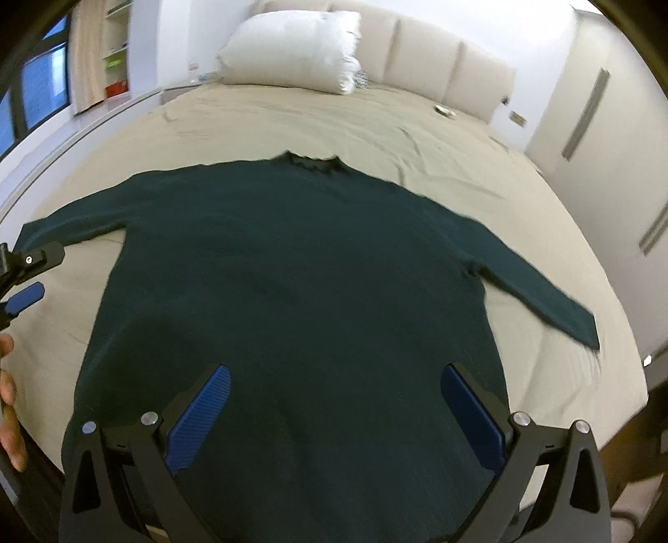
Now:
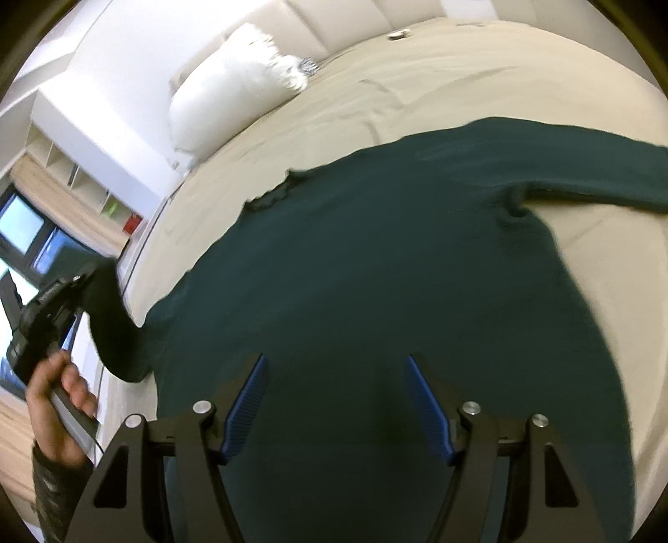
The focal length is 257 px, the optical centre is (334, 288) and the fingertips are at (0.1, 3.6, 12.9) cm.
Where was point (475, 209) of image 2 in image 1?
[448, 260]
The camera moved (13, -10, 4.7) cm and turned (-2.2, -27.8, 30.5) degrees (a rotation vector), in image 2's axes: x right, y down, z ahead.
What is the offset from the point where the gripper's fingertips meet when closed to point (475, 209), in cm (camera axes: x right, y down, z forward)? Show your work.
Same point in image 1: (448, 260)
Lens distortion: large, but it mostly cancels out here
Corrected for the turn = (448, 260) rotated by (2.2, 27.8, -30.5) degrees = (598, 116)
Disparity in x = 598 - 475 = 123 px
Pixels from centre = 598 - 334 = 264 px
Depth = (focal length * move right - pixels from centre * move ahead) / disparity = (257 * 13 - 264 * 4.7) / 123 = (3341 - 1240.8) / 123 = 2100.2 / 123 = 17.1 cm
Right of the camera ≈ 10.9 cm
Down from the camera ≈ -6.1 cm
From the fingertips = (right, down, depth) - fingertips = (10.9, -6.1, 17.1) - (0.1, 3.6, 12.9) = (10.8, -9.7, 4.2) cm
Between the fingers? no
